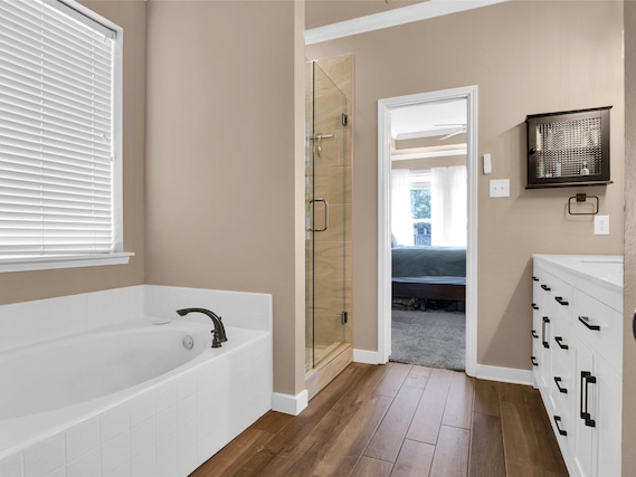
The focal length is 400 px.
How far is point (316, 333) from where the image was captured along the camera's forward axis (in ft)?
8.99

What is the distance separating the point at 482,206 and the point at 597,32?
1277 mm

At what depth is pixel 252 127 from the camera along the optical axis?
7.55ft

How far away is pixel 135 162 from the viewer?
101 inches

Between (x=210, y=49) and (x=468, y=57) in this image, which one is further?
(x=468, y=57)

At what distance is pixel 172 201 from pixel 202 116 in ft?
1.86

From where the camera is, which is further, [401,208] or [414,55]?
[401,208]

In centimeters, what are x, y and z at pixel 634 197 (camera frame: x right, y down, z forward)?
(38, -5, 49)

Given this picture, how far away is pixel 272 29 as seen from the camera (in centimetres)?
225

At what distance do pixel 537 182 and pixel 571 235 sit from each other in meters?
0.41

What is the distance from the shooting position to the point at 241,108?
233cm

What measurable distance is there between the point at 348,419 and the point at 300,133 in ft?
5.29

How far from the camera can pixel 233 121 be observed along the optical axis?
7.72ft

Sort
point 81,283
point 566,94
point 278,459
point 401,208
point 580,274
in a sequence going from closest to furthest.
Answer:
point 580,274, point 278,459, point 81,283, point 566,94, point 401,208

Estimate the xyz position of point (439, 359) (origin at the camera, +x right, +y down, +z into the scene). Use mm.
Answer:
(981, 974, 3224)

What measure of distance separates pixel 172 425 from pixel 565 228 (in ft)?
8.46

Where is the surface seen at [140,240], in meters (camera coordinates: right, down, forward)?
(-1.18, 0.01, 2.61)

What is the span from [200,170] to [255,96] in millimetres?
562

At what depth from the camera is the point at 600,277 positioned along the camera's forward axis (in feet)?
3.94

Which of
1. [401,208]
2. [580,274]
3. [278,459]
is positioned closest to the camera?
[580,274]

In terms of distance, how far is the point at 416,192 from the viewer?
27.2ft

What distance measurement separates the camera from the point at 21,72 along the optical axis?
1892 mm

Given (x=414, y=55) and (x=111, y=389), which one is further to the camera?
(x=414, y=55)
